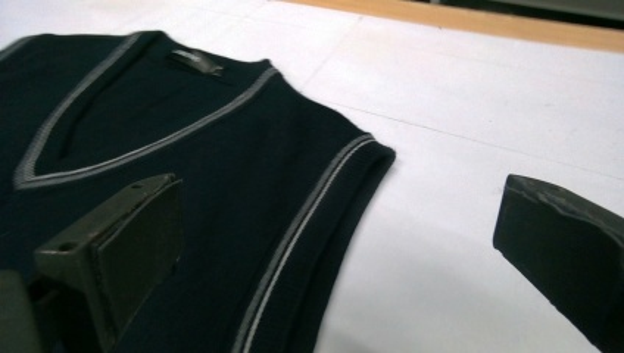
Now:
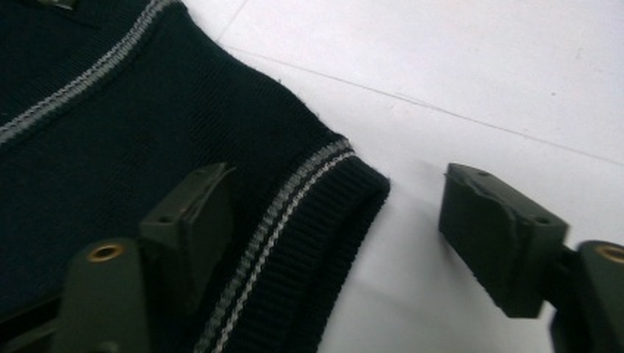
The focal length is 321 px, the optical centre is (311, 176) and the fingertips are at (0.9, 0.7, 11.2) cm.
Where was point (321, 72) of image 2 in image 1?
[359, 108]
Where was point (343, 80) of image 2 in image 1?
[370, 112]
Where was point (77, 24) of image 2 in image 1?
[223, 84]
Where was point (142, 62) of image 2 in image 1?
[259, 100]
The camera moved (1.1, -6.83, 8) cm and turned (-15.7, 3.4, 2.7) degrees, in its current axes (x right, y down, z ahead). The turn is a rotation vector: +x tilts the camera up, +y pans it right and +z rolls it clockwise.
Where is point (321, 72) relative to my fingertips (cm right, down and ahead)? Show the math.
Same point in image 1: (359, 108)
Lens distortion: small
With the camera's turn undone = (359, 108) rotated by (15.7, -3.4, -2.7) degrees = (338, 7)
Shift in y = 7 − 72 = -65 px
Pixels from centre = 7 − 176 = -169 px
Depth = (focal length × move down − pixels from centre × move ahead) / shift = (321 × (-6.83) − (-169) × 8) / (-65) = (-2192.43 − (-1352)) / (-65) = -840.43 / (-65) = 12.9 cm
Right of the camera = (x − centre x) × depth / focal length = (321 − 311) × 12.9 / 321 = 0.4 cm
Down from the camera = (y − centre y) × depth / focal length = (72 − 176) × 12.9 / 321 = -4.2 cm
From the fingertips = (right, down, depth) − fingertips = (0.4, -4.2, 12.9) − (0.9, 0.7, 11.2) = (-0.5, -4.9, 1.7) cm
If I closed now, would that point be between the fingertips? no
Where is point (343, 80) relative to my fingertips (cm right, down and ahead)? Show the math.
Same point in image 1: (370, 112)
Lens distortion: small
With the camera's turn undone = (370, 112) rotated by (15.7, -3.4, -2.7) degrees = (350, 11)
Shift in y = 11 − 80 = -69 px
Pixels from centre = 11 − 176 = -165 px
Depth = (focal length × move down − pixels from centre × move ahead) / shift = (321 × (-6.83) − (-165) × 8) / (-69) = (-2192.43 − (-1320)) / (-69) = -872.43 / (-69) = 12.6 cm
Right of the camera = (x − centre x) × depth / focal length = (343 − 311) × 12.6 / 321 = 1.3 cm
Down from the camera = (y − centre y) × depth / focal length = (80 − 176) × 12.6 / 321 = -3.8 cm
From the fingertips = (right, down, depth) − fingertips = (1.3, -3.8, 12.6) − (0.9, 0.7, 11.2) = (0.4, -4.5, 1.4) cm
If I closed now, would that point be between the fingertips? no
